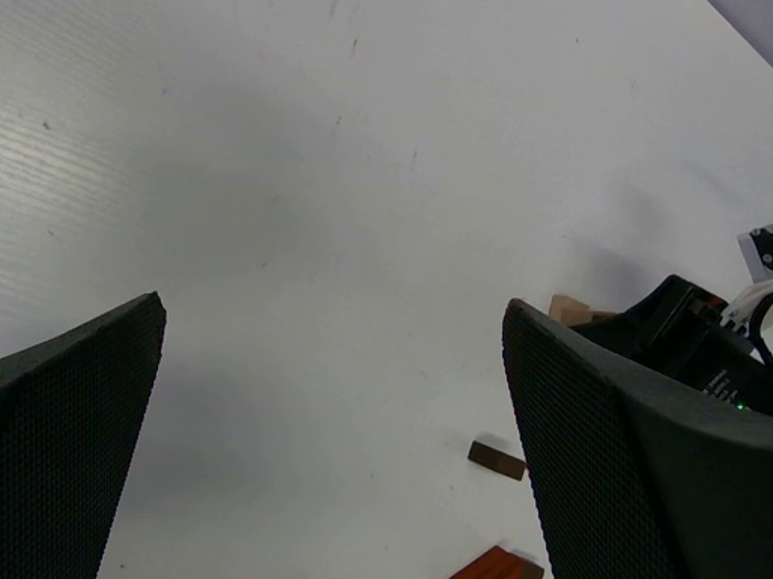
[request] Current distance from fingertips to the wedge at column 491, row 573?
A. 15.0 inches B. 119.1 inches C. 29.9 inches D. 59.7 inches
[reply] A. 15.0 inches
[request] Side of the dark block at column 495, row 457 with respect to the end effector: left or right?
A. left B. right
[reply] B. right
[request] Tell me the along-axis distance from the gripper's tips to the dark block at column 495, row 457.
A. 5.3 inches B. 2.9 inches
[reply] B. 2.9 inches
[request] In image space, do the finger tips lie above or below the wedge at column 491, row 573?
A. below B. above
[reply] B. above
